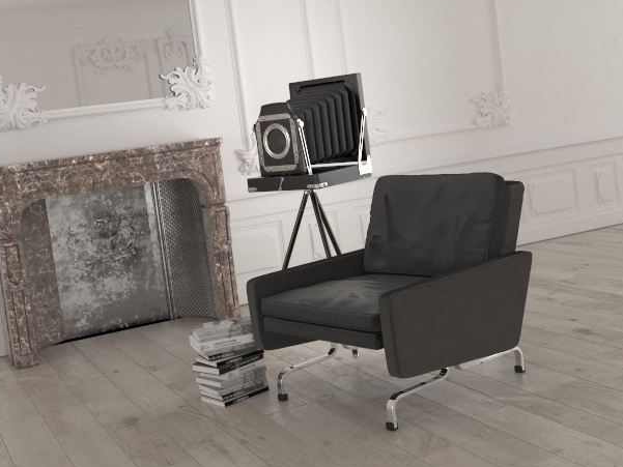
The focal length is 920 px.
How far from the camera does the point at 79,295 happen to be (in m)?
6.29

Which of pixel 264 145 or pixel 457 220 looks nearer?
pixel 457 220

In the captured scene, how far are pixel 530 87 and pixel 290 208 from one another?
7.95 ft

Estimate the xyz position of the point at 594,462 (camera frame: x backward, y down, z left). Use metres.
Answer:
(-3.32, 0.80, -1.00)

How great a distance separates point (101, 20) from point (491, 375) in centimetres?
354

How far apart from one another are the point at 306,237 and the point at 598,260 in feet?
7.02

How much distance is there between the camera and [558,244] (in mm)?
7564

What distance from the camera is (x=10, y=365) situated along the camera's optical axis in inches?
226

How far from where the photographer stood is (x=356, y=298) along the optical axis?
13.0 ft

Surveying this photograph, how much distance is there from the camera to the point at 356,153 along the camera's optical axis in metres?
5.16

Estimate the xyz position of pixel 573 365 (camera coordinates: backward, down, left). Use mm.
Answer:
(-4424, 620, -1242)

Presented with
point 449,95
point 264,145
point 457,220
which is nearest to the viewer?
point 457,220

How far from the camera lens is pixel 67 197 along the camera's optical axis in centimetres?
620

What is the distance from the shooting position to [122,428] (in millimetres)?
4289

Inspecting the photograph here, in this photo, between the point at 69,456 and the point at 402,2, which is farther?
the point at 402,2

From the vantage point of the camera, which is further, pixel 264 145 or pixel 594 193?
pixel 594 193

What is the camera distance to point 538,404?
3955 millimetres

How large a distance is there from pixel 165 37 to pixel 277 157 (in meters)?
1.87

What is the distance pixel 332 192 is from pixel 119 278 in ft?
5.59

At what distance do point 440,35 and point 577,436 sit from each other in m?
4.39

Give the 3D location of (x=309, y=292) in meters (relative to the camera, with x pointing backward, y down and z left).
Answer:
(-4.23, 0.27, 0.01)

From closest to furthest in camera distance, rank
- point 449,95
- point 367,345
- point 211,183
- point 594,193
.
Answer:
point 367,345, point 211,183, point 449,95, point 594,193

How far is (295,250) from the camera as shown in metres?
6.84
